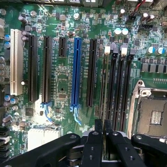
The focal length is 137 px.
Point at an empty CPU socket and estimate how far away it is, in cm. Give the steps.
Location: (158, 114)
Opposite edges: (154, 136), (158, 98)
Size in pixels = √((158 - 154)² + (136 - 98)²) = 38 px
Real size ≈ 5.6 cm
Depth = focal length · real size / size in pixels = 137 · 5.6 / 38 = 20.2 cm
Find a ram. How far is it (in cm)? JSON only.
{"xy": [102, 87], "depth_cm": 19.1}
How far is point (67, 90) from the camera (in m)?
0.196
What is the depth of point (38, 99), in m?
0.198
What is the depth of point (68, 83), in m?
0.194
